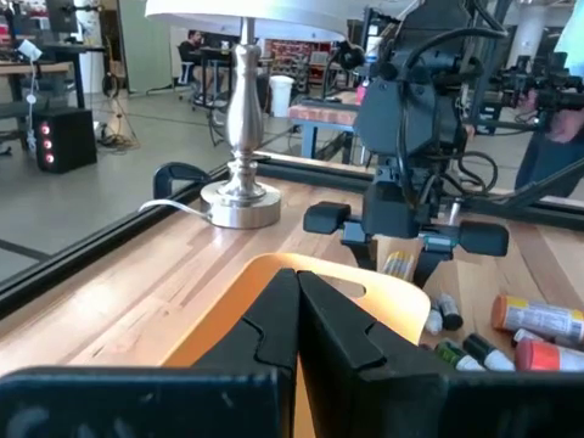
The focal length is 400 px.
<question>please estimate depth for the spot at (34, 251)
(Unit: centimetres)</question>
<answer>Roughly 217.4 cm</answer>
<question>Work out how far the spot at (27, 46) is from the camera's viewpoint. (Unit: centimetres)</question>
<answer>Roughly 326.4 cm</answer>
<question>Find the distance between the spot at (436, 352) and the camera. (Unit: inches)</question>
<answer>Roughly 14.0 in</answer>
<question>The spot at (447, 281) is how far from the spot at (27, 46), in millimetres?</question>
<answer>Roughly 4054 mm</answer>
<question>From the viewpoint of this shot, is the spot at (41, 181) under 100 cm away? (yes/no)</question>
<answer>No</answer>
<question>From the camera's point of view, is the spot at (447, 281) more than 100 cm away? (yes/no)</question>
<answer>No</answer>
